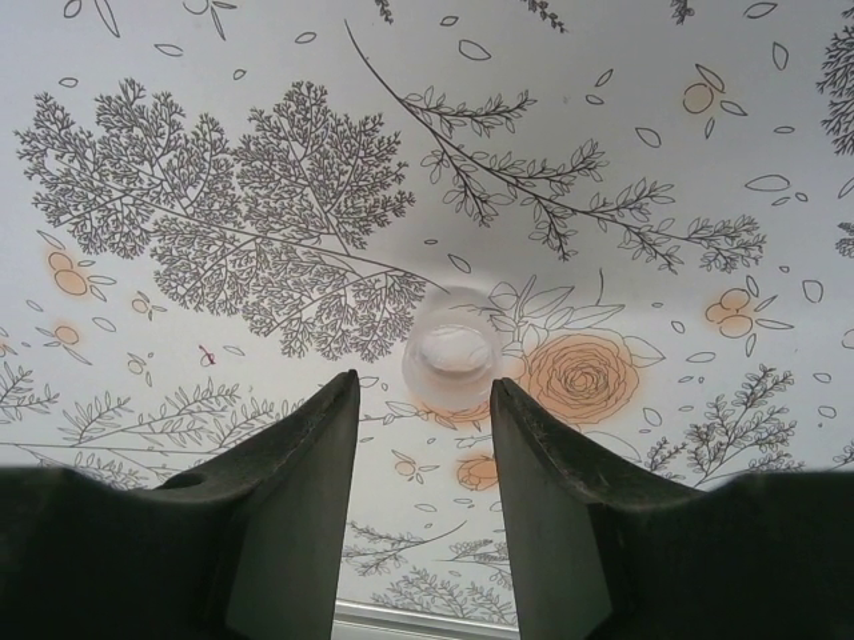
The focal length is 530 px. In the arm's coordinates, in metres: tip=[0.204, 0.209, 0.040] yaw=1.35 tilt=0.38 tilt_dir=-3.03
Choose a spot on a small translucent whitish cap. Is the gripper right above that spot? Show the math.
Small translucent whitish cap: pixel (454, 356)
Going straight down, the gripper lands at: (436, 330)
Error right in the image ≈ 0.006 m
Error up in the image ≈ -0.010 m
Image right, in the arm's axes = (cos(yaw), sin(yaw)) = (cos(1.35), sin(1.35)) = (0.219, 0.976)
Image up, in the arm's axes = (-sin(yaw), cos(yaw)) = (-0.976, 0.219)
Move = error right × image right + error up × image up = 0.006 × (0.219, 0.976) + (-0.010) × (-0.976, 0.219) = (0.011, 0.004) m
Goal = tip + move = (0.204, 0.209) + (0.011, 0.004) = (0.215, 0.213) m
Length of the move = √(0.011² + 0.004²) = 0.012 m
Lined up (within 0.02 m)? 0.012 < 0.02, so yes
